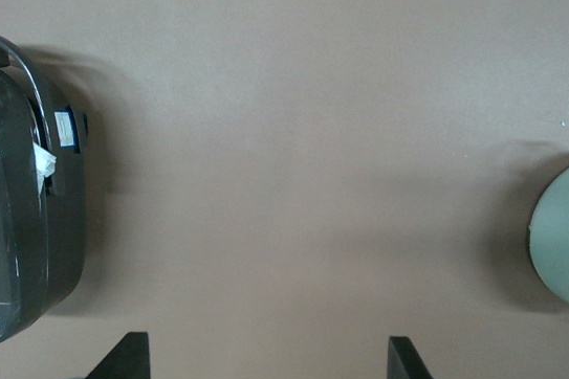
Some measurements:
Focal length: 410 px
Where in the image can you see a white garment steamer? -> I can't answer that: there isn't a white garment steamer in the photo.
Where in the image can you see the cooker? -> [9, 190]
